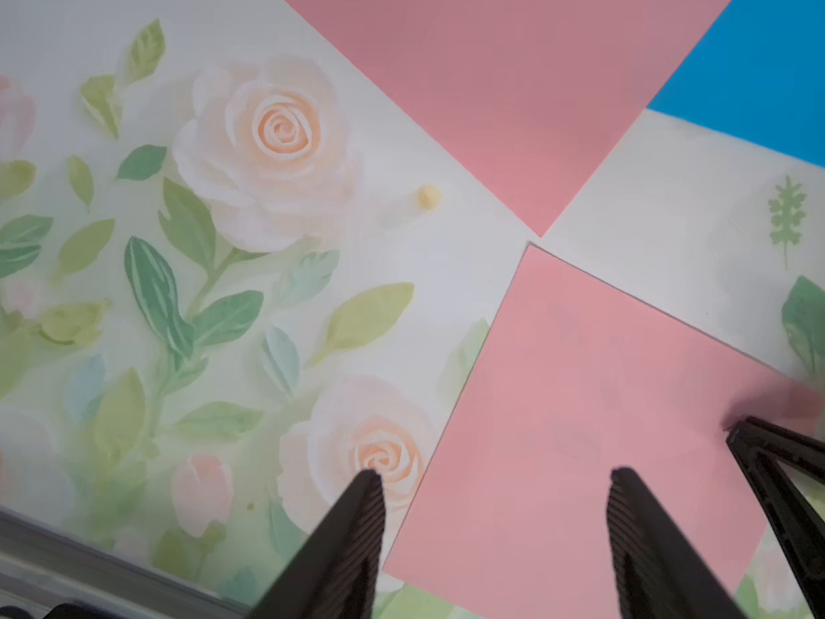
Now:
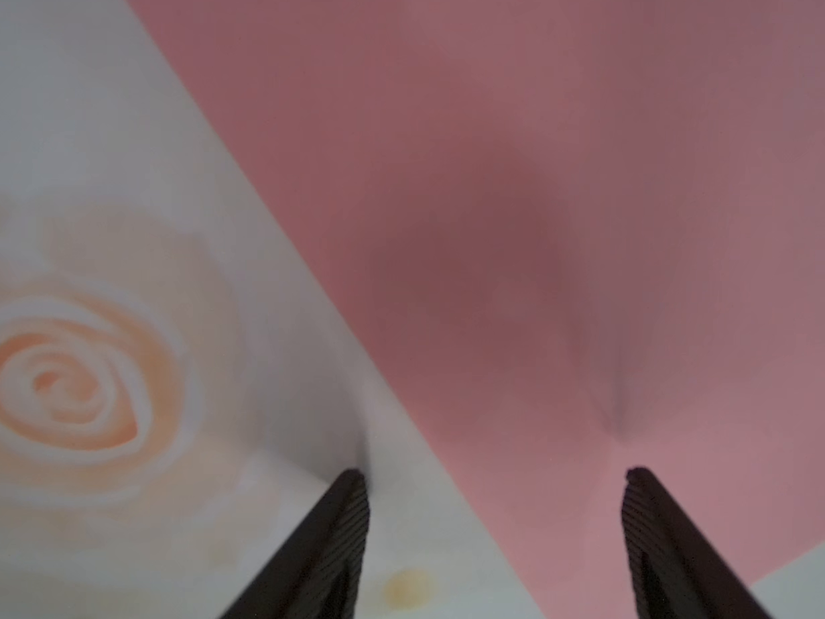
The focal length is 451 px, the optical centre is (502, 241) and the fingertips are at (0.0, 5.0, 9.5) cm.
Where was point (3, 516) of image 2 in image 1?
[272, 187]
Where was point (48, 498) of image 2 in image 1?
[285, 176]
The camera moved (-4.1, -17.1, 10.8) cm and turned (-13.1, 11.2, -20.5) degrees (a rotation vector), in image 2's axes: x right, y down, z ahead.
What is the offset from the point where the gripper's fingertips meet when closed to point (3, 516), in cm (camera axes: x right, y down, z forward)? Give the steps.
Same point in image 1: (272, 187)
Lens distortion: small
Without the rotation = (272, 187) rotated by (13.1, -11.2, 20.5) degrees = (186, -51)
Disparity in y = -51 − 516 = -567 px
Pixels from centre = -51 − 241 = -292 px
Depth = (focal length × move down − pixels from centre × move ahead) ÷ disparity = (451 × (-17.1) − (-292) × 10.8) ÷ (-567) = (-7712.1 − (-3153.6)) ÷ (-567) = -4558.5 ÷ (-567) = 8.0 cm
Right of the camera ≈ -8.9 cm
Down from the camera ≈ 4.6 cm
From the fingertips = (right, down, depth) − fingertips = (-8.9, 4.6, 8.0) − (0.0, 5.0, 9.5) = (-8.9, -0.4, -1.5) cm
Would the fingertips close on that exact spot? no
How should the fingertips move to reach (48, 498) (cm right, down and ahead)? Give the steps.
Same point in image 1: (285, 176)
Lens distortion: small
Without the rotation = (285, 176) rotated by (13.1, -11.2, 20.5) degrees = (206, -57)
Disparity in y = -57 − 498 = -555 px
Pixels from centre = -57 − 241 = -298 px
Depth = (focal length × move down − pixels from centre × move ahead) ÷ disparity = (451 × (-17.1) − (-298) × 10.8) ÷ (-555) = (-7712.1 − (-3218.4)) ÷ (-555) = -4493.7 ÷ (-555) = 8.1 cm
Right of the camera ≈ -8.1 cm
Down from the camera ≈ 4.3 cm
From the fingertips = (right, down, depth) − fingertips = (-8.1, 4.3, 8.1) − (0.0, 5.0, 9.5) = (-8.1, -0.7, -1.4) cm
Would the fingertips close on that exact spot? no
